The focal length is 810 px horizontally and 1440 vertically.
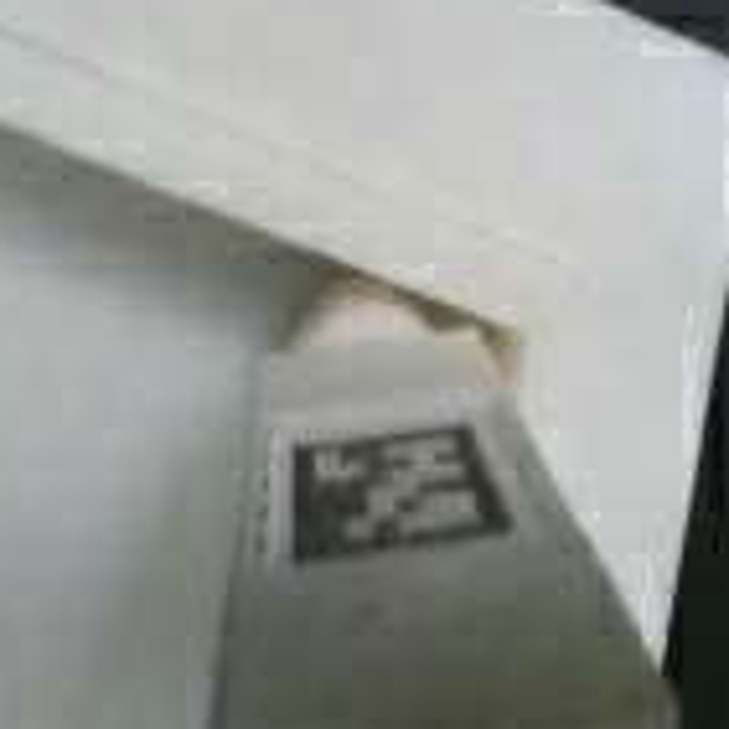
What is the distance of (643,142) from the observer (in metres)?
0.113

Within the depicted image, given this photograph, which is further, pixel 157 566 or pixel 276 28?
pixel 157 566

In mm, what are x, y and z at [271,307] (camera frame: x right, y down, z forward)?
(-16, -5, 139)

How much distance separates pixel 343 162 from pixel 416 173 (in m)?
0.010

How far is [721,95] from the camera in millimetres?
112

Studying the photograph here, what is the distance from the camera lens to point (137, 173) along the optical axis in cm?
11.4

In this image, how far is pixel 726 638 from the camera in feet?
0.493

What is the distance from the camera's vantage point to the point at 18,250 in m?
0.138

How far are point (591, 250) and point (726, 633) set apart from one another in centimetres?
6.2

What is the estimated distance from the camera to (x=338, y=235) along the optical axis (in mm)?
114

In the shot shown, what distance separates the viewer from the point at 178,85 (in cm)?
11.2

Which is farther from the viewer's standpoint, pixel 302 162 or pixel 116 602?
pixel 116 602

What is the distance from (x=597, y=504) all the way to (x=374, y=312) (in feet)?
0.117

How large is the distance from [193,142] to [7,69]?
26mm

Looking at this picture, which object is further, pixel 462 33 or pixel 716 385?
pixel 716 385

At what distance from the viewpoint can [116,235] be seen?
13.8 cm

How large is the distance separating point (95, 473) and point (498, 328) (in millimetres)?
72

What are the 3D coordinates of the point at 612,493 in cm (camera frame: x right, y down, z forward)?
(3.6, 1.1, 11.8)

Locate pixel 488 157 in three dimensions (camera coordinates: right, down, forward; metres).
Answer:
(0.017, -0.016, 0.113)

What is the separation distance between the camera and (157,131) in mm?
113

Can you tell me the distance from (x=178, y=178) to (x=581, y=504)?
0.063 metres
